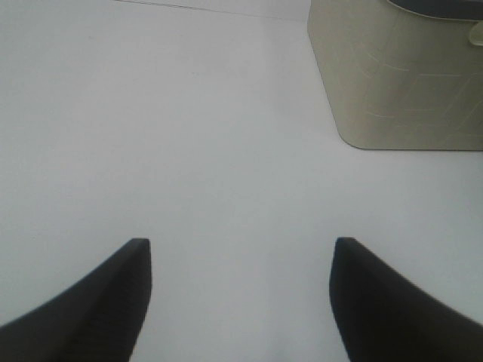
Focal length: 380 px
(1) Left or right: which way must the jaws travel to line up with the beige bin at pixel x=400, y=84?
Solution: right
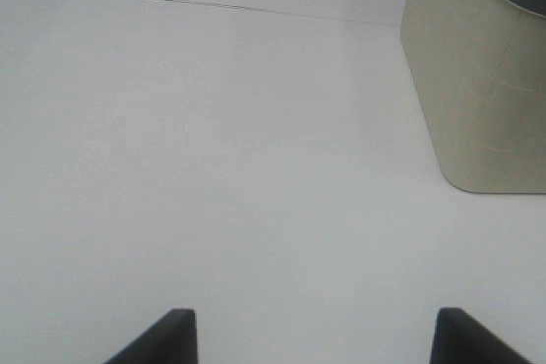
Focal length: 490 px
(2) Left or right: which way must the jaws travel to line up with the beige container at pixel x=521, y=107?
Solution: right
